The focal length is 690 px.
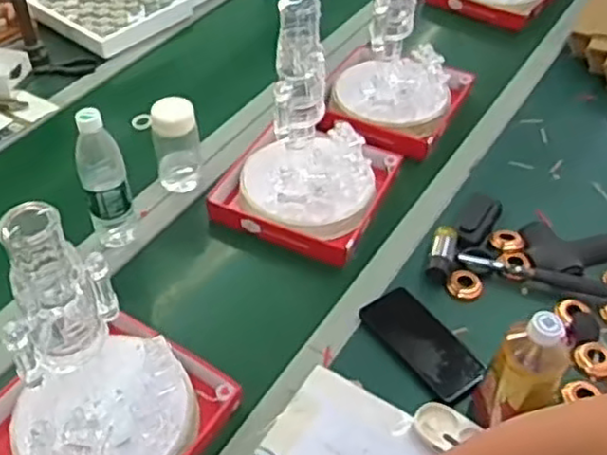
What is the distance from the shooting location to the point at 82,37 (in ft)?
4.286

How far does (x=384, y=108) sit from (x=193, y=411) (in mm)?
572

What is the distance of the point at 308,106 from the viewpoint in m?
0.946

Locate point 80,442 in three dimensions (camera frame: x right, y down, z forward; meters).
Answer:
(-0.215, 0.206, 0.660)

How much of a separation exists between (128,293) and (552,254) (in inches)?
24.74

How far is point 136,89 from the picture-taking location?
1.345m

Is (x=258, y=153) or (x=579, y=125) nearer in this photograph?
(x=258, y=153)

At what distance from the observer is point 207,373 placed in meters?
0.811

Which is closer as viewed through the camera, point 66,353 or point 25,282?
point 25,282

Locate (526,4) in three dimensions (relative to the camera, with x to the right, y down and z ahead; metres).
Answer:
(0.430, -0.433, 1.362)

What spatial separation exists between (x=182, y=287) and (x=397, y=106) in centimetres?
44.6

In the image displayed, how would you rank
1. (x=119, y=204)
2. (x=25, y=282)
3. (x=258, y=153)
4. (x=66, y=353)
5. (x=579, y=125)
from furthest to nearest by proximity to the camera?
(x=579, y=125), (x=258, y=153), (x=119, y=204), (x=66, y=353), (x=25, y=282)

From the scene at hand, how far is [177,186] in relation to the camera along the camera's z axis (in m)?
1.074

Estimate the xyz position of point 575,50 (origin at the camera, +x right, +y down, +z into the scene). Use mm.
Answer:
(478, -314, 1255)

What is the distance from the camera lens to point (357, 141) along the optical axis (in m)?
1.032

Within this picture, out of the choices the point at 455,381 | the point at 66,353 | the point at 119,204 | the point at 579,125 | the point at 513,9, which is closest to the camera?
the point at 66,353

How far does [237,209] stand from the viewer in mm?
1005

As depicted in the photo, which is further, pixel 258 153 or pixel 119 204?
pixel 258 153

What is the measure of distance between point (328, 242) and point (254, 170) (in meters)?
0.161

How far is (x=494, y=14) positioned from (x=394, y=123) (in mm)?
423

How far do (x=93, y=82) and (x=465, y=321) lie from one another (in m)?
0.806

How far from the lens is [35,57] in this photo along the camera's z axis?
127.9cm

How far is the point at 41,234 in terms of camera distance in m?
0.581
